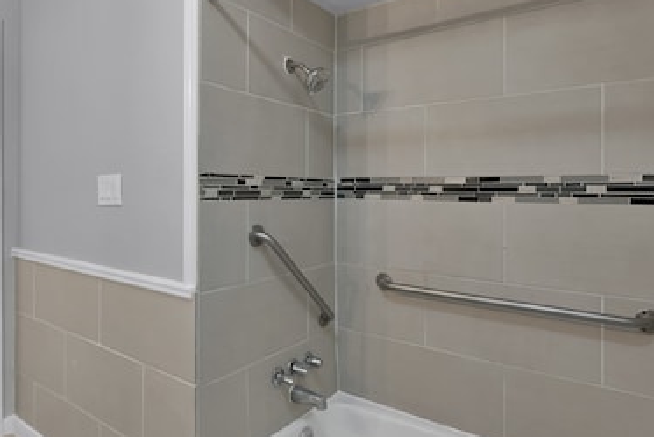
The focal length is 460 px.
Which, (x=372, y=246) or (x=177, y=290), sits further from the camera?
(x=372, y=246)

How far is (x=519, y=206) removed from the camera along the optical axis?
1.65 m

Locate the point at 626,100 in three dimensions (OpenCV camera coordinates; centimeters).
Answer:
(91, -37, 147)

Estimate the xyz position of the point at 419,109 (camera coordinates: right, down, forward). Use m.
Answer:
(0.36, -0.43, 1.82)

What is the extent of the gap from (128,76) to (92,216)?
0.59m

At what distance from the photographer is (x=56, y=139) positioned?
1.93 meters

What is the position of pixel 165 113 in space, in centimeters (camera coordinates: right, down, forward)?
(-55, -36, 149)

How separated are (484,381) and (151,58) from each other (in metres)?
1.65

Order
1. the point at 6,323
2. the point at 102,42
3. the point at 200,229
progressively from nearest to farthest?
the point at 200,229 < the point at 102,42 < the point at 6,323

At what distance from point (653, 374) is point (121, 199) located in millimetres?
1817

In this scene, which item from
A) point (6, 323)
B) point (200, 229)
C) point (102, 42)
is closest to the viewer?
point (200, 229)

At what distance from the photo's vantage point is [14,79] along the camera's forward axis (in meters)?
2.11

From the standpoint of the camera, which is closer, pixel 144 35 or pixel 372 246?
pixel 144 35

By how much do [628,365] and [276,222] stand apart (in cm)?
120

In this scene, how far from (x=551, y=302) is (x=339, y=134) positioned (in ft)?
3.36

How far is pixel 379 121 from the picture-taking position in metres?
1.91

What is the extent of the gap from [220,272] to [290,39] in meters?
0.92

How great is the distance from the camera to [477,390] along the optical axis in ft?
5.80

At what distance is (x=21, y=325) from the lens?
2.16m

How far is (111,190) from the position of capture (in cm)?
169

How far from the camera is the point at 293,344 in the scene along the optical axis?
1810mm

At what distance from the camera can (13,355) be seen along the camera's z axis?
2.20 meters

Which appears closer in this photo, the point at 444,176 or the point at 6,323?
the point at 444,176
